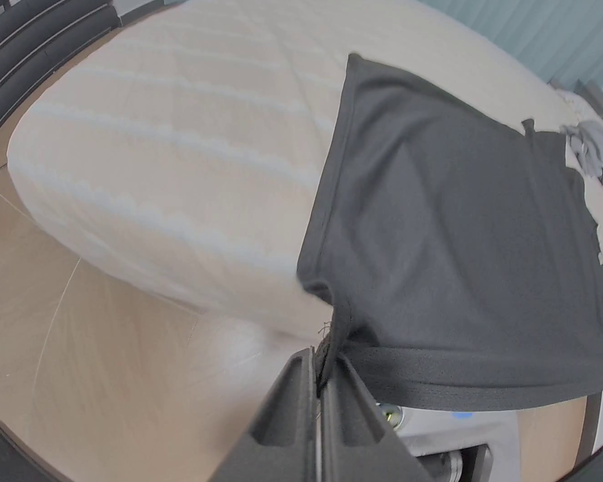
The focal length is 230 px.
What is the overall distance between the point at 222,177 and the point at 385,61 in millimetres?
336

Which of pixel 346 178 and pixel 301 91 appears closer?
pixel 346 178

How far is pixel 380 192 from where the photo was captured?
19.8cm

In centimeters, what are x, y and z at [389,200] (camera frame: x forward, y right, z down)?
(19.6, 7.7, -3.6)

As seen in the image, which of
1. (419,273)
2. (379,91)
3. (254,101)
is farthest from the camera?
(379,91)

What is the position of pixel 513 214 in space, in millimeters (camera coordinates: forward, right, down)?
(224, 263, -32)

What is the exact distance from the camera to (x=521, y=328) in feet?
0.54

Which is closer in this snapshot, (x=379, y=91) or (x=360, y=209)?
(x=360, y=209)

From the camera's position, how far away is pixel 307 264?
0.17 metres

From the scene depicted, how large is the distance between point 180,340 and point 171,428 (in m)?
0.21

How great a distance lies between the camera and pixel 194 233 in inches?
6.83

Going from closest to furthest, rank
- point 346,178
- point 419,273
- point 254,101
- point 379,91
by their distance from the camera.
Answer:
point 419,273, point 346,178, point 254,101, point 379,91

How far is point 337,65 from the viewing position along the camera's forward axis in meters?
0.28

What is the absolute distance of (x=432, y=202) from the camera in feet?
0.67

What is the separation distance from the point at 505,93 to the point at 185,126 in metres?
0.70

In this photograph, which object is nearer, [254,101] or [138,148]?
[138,148]

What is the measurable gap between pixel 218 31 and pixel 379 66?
0.838 ft

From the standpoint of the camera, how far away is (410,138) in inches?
9.08

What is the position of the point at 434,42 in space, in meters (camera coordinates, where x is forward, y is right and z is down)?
(0.421, 0.329, -0.504)

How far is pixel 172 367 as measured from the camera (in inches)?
18.83

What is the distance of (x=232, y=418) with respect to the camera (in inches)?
18.06

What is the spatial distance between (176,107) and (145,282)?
0.22m

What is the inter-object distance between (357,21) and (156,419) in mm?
1003
